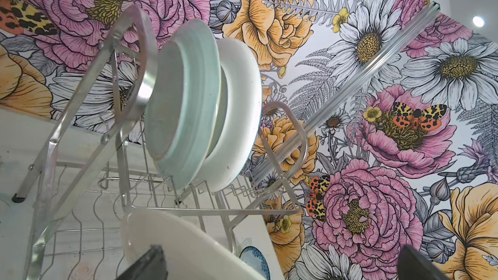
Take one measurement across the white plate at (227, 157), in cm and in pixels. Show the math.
Physical span ≈ 17.4 cm
Opposite edges: (222, 188), (243, 43)
Span in the image = √((243 - 222)² + (188 - 43)²) = 147 px
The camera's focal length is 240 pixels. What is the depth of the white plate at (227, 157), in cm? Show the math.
Distance = focal length × physical span / span in the image = 240 × 17.4 / 147 = 28.4 cm
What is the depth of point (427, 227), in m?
0.661
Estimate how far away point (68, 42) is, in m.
0.485
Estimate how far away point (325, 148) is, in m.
0.932
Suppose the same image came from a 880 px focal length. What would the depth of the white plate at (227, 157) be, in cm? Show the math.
Distance = focal length × physical span / span in the image = 880 × 17.4 / 147 = 104.2 cm
